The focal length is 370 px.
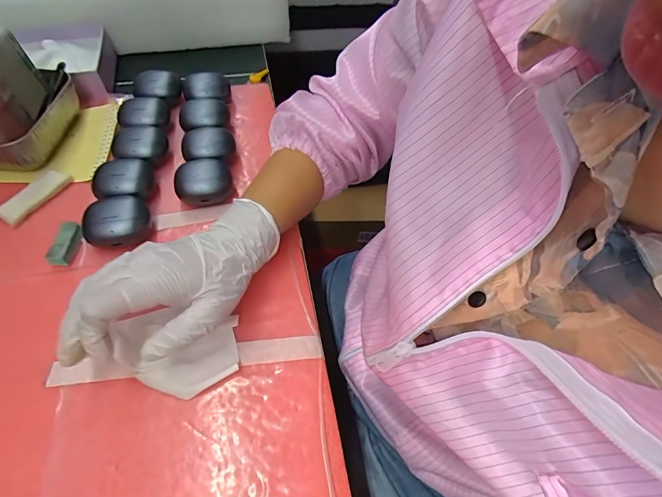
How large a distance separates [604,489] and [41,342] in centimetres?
38.1

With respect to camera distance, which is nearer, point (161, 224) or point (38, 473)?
point (38, 473)

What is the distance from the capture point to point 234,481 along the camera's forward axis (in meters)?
0.256

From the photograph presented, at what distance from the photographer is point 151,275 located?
250mm

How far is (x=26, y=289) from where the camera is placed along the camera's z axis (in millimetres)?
329

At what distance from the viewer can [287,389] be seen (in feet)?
0.957

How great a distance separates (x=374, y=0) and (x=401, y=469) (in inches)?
56.98

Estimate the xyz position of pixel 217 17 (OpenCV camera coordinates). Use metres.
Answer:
(-0.166, -0.336, 0.543)

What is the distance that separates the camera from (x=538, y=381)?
188 millimetres

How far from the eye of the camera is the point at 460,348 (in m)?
0.215

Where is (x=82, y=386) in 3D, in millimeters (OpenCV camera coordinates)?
(-189, 105, 284)

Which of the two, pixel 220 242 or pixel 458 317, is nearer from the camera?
pixel 458 317

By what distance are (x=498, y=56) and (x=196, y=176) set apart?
0.943 feet

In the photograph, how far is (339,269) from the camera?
0.510m

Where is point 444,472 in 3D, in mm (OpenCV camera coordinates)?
(91, 181, 301)

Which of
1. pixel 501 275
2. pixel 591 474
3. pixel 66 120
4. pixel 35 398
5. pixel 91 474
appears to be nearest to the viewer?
pixel 591 474

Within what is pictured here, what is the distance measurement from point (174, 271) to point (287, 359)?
0.375 ft

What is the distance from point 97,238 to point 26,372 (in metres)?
0.118

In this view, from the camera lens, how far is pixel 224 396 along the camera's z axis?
28.5cm

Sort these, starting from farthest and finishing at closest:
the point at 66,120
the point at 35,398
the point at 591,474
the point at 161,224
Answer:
the point at 66,120 > the point at 161,224 > the point at 35,398 > the point at 591,474

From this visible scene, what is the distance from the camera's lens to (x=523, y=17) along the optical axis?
179 millimetres

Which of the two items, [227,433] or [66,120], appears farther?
[66,120]

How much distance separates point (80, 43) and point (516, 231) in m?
0.604
